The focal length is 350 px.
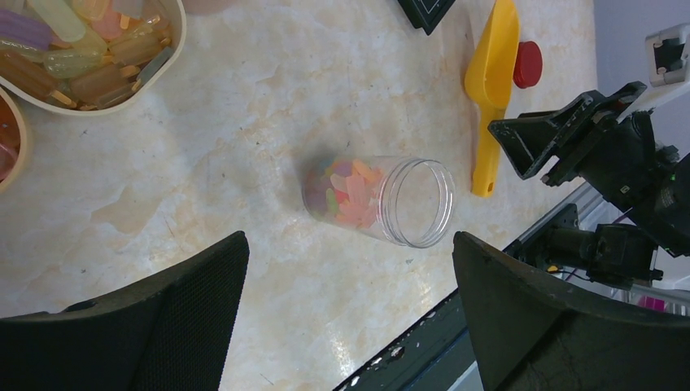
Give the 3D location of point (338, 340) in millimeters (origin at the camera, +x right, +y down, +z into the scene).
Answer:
(-13, 148, 357)

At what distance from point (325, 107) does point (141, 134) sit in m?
0.152

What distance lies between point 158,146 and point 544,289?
0.250 meters

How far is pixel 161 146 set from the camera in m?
0.248

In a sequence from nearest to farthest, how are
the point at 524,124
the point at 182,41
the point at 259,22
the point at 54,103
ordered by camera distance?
the point at 54,103 → the point at 182,41 → the point at 259,22 → the point at 524,124

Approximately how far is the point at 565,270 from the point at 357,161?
51.0cm

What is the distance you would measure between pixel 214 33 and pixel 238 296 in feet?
0.693

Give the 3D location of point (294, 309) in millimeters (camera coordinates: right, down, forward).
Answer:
(-51, 105, 324)

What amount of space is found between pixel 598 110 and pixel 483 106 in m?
0.142

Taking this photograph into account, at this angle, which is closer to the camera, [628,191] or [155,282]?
[155,282]

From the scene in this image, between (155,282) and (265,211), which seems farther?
(265,211)

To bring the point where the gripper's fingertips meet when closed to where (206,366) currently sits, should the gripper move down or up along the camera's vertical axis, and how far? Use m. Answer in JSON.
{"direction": "down", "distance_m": 0.032}

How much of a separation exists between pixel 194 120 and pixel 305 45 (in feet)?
0.381

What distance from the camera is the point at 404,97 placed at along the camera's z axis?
1.240 ft

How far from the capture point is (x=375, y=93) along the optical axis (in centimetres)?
35.4

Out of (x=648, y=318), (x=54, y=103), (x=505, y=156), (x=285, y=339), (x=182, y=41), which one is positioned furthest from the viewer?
(x=505, y=156)

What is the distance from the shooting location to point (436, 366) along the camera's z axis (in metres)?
0.446

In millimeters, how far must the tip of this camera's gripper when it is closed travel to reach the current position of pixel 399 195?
85

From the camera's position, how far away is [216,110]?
0.267 metres

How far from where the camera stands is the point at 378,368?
15.50 inches

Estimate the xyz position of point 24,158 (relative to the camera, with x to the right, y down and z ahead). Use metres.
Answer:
(-0.165, -0.019, 0.175)

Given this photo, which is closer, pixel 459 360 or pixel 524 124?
pixel 524 124

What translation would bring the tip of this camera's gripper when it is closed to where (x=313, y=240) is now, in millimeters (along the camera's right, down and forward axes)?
(-35, 23, 179)

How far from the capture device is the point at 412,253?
1.344 feet

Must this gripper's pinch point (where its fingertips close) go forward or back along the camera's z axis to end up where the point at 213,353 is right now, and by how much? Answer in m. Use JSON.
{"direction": "back", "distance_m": 0.039}

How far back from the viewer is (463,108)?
0.437 m

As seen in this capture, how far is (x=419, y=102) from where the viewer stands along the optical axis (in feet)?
1.285
